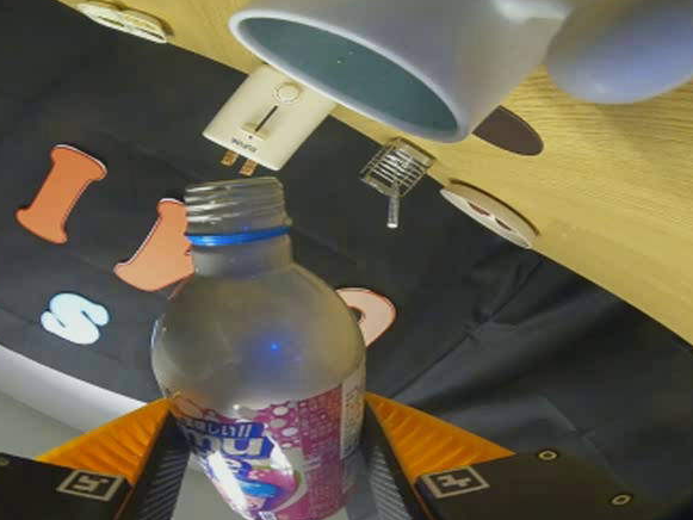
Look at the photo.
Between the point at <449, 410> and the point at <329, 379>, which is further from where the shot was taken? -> the point at <449, 410>
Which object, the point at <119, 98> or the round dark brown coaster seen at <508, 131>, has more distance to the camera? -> the point at <119, 98>
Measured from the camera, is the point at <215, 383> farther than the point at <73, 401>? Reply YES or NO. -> NO
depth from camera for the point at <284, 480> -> 10.4 cm
